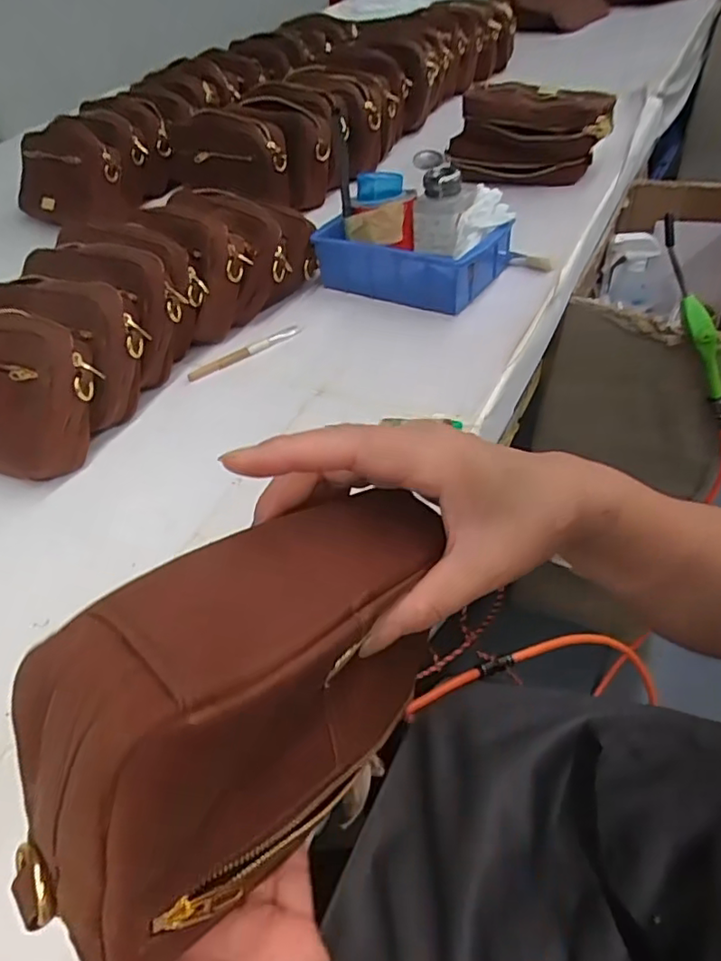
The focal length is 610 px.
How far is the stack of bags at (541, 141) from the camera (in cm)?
85.7
